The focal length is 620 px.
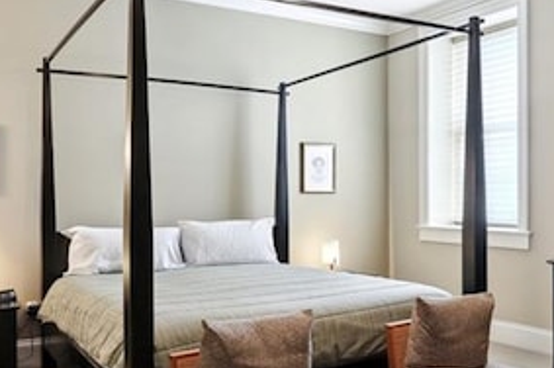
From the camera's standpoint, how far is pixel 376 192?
639 centimetres

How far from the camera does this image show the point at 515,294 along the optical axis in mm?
5105

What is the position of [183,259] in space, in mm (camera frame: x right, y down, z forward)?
(-735, 596, 4792)

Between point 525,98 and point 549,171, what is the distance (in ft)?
2.02

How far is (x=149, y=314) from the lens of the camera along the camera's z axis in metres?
2.56

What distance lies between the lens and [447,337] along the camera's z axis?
2910mm

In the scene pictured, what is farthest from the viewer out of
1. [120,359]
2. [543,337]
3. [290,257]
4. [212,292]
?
[290,257]

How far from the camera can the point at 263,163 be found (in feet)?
18.7

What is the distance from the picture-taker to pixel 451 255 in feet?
18.6

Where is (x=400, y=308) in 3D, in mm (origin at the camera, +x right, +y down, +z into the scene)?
(662, 675, 3316)

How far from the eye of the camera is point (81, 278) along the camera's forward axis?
408 centimetres

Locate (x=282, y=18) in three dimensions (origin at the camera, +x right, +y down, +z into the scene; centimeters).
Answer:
(5, -153, 591)

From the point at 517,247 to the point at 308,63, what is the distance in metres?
2.55

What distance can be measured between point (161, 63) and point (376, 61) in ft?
7.57

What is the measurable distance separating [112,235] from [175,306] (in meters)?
1.54

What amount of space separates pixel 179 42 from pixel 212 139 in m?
0.87

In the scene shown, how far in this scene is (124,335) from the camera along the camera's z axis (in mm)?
2702

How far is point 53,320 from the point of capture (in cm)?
398

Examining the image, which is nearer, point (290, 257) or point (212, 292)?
point (212, 292)

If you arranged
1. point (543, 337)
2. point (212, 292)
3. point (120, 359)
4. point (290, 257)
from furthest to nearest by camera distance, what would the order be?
point (290, 257)
point (543, 337)
point (212, 292)
point (120, 359)

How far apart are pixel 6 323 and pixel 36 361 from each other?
0.58m

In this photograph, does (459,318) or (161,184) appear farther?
(161,184)

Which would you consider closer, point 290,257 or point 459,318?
point 459,318
